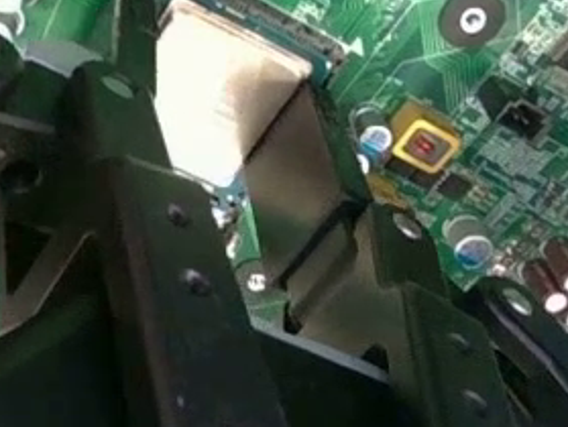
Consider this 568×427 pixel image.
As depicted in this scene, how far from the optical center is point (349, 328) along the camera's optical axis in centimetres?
11.8

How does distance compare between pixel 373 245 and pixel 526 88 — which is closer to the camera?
pixel 373 245

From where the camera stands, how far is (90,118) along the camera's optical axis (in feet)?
0.338

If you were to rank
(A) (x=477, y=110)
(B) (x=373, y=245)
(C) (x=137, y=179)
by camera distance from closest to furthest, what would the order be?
(C) (x=137, y=179) → (B) (x=373, y=245) → (A) (x=477, y=110)

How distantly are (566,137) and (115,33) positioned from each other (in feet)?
0.320

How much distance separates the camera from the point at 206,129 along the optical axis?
0.157 meters

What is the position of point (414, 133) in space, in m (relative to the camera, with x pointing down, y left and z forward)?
(-0.016, -0.025, 0.162)

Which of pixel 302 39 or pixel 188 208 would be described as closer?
pixel 188 208

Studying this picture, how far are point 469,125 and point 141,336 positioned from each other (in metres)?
0.113

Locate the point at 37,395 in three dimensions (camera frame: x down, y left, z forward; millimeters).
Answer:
(16, 21, 68)

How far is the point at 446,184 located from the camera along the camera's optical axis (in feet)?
0.587

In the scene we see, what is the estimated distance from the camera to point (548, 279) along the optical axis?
7.38 inches

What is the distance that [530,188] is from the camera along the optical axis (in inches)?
7.17

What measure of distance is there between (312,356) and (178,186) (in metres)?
0.025

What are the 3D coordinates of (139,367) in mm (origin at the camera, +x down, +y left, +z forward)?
(14, 13, 73)

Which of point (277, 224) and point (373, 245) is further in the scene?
point (277, 224)

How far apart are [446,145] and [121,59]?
0.072 metres

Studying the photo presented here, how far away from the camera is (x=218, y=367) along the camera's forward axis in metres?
0.076

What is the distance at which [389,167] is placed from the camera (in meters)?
0.174

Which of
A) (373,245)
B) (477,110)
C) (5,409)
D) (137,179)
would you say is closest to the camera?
(5,409)

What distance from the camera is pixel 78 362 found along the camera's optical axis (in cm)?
7.4

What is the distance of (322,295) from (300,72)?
0.147 ft

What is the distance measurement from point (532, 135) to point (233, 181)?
59 mm
